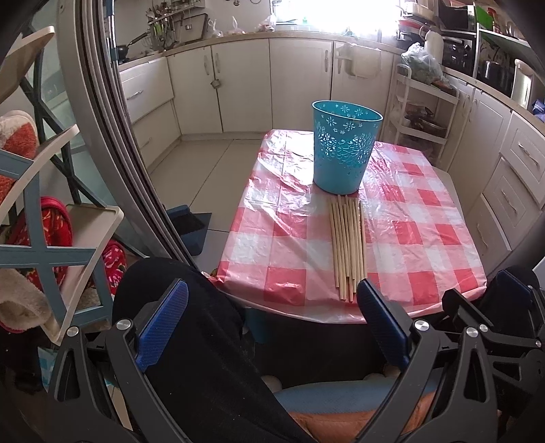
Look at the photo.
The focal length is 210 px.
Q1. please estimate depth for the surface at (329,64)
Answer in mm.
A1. approximately 933 millimeters

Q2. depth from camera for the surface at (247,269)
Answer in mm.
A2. approximately 287 millimeters

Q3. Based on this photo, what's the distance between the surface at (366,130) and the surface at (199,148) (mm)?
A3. approximately 1366 millimeters

